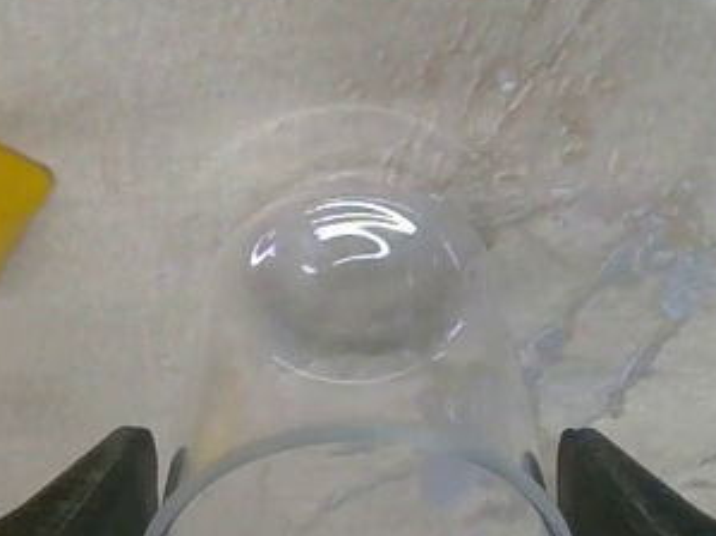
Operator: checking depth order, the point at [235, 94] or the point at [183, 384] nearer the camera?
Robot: The point at [235, 94].
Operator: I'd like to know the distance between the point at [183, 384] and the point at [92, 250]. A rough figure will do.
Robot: Around 35 mm.
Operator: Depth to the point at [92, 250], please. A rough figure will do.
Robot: Around 195 mm.
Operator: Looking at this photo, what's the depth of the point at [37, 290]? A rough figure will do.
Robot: Around 201 mm.
